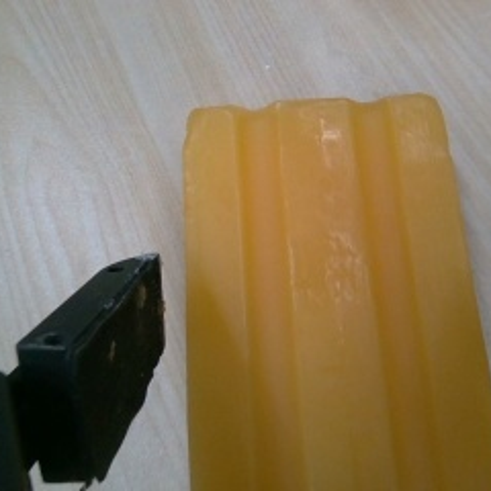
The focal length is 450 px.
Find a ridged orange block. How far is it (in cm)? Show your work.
Pixel: (336, 297)
Edge pixels: (186, 300), (472, 292)
Size in pixels = sqrt((472 - 186)**2 + (300 - 292)**2) = 286 px
Physical size ~ 7.3 cm
Distance from the camera = focal length * physical size / size in pixels = 450 * 7.3 / 286 = 11.5 cm
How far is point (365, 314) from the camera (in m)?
0.11
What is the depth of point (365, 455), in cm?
10.5
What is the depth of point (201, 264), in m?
0.12
